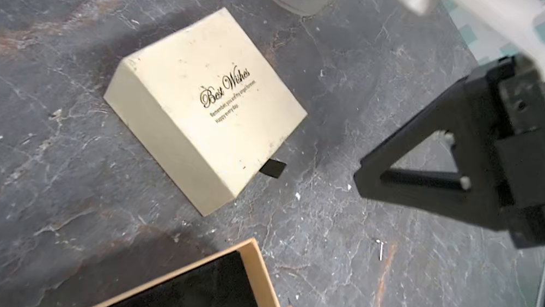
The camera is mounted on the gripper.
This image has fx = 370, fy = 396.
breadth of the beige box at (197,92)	8.3 cm
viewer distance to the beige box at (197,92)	18.3 cm
